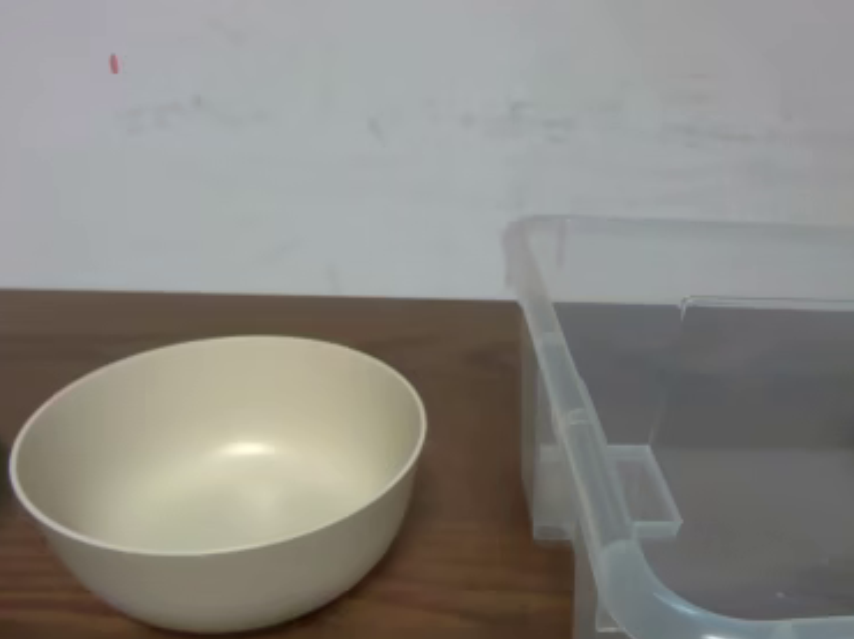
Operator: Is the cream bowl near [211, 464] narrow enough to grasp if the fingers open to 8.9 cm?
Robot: no
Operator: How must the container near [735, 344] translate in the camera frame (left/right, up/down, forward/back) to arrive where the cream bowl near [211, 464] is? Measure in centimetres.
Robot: left 27 cm; down 6 cm; back 2 cm
